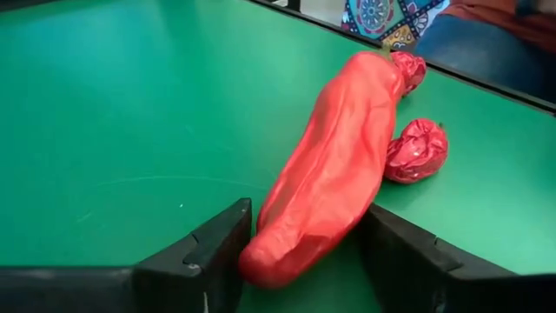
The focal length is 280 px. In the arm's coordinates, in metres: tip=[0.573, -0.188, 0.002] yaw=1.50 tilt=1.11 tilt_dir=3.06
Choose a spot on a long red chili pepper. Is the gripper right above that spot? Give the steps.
Long red chili pepper: pixel (334, 165)
Going straight down, the gripper lands at: (306, 208)
Error right in the image ~ 0.007 m
Error up in the image ~ -0.001 m
Image right, in the arm's axes = (cos(yaw), sin(yaw)) = (cos(1.50), sin(1.50)) = (0.071, 0.997)
Image up, in the arm's axes = (-sin(yaw), cos(yaw)) = (-0.997, 0.071)
Move = error right * image right + error up * image up = 0.007 * (0.071, 0.997) + (-0.001) * (-0.997, 0.071) = (0.001, 0.007) m
Goal = tip + move = (0.573, -0.188) + (0.001, 0.007) = (0.574, -0.181) m
Distance to move = sqrt(0.001**2 + 0.007**2) = 0.007 m
Lined up (within 0.02 m)? 0.007 < 0.02, so yes
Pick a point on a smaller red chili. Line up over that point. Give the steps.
Smaller red chili: pixel (417, 149)
Going straight down, the gripper lands at: (306, 208)
Error right in the image ~ 0.047 m
Error up in the image ~ 0.021 m
Image right, in the arm's axes = (cos(yaw), sin(yaw)) = (cos(1.50), sin(1.50)) = (0.071, 0.997)
Image up, in the arm's axes = (-sin(yaw), cos(yaw)) = (-0.997, 0.071)
Move = error right * image right + error up * image up = 0.047 * (0.071, 0.997) + 0.021 * (-0.997, 0.071) = (-0.018, 0.048) m
Goal = tip + move = (0.573, -0.188) + (-0.018, 0.048) = (0.555, -0.140) m
Distance to move = sqrt((-0.018)**2 + 0.048**2) = 0.051 m
Lined up before moving (within 0.02 m)? 0.051 >= 0.02, so no
